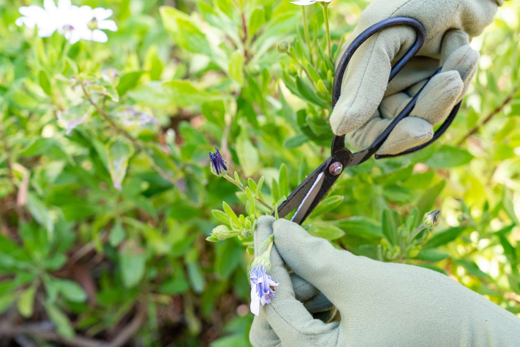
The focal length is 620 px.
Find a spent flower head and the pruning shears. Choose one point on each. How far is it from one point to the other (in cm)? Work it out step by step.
Spent flower head: at (261, 278), depth ≈ 38.4 cm
Pruning shears: at (337, 146), depth ≈ 41.5 cm
Offset across the image ≈ 9.8 cm
Depth offset = 41.5 - 38.4 = 3.1 cm
Straight-line distance = √(offset across the image² + depth offset²) = √(9.8² + 3.1²) = 10.3 cm
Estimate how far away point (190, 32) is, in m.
0.586
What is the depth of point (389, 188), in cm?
58.1
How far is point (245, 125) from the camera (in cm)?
58.7
